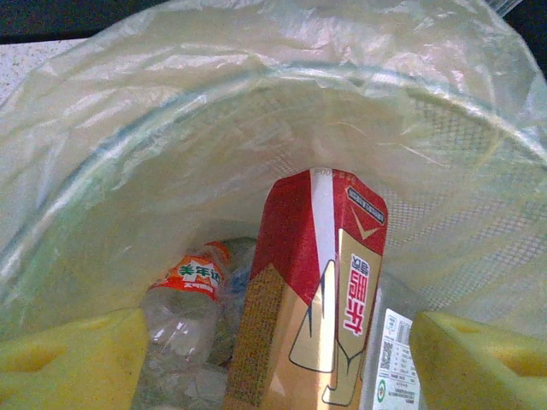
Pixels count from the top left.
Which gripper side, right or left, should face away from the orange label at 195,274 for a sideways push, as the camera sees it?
Right
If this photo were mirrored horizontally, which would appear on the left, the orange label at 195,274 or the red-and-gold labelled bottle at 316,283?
The red-and-gold labelled bottle
